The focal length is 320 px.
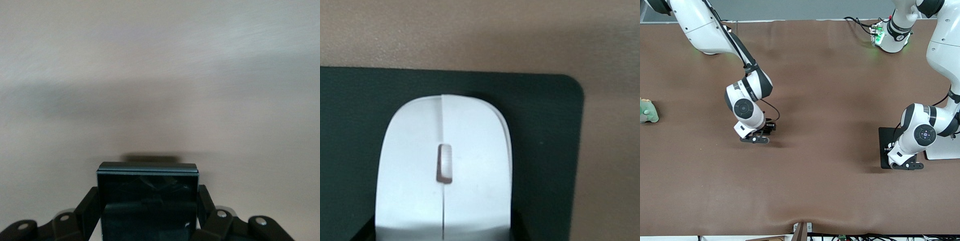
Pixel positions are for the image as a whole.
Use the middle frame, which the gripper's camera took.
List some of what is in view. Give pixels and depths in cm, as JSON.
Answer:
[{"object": "mouse", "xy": [442, 193], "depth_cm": 13.0}]

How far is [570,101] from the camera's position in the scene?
0.489 feet

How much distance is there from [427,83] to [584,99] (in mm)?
75

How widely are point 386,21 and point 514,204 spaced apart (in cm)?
11.0

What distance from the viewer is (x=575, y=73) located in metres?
0.147

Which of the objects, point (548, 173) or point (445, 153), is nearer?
point (445, 153)

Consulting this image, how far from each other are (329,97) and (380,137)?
3.3 centimetres

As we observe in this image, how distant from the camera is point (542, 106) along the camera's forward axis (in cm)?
15.0

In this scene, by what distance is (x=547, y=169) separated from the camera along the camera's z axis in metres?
0.156

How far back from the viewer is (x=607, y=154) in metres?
0.154

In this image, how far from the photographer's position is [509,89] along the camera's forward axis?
15.0 centimetres

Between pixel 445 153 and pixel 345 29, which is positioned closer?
pixel 445 153

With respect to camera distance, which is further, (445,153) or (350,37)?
(350,37)

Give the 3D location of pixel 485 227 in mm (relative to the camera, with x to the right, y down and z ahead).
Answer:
(2, 45, 132)

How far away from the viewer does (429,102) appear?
0.131 metres

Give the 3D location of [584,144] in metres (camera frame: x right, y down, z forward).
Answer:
(0.050, 0.011, 0.153)

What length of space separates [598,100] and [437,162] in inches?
3.15

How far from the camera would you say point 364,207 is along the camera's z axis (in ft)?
0.550
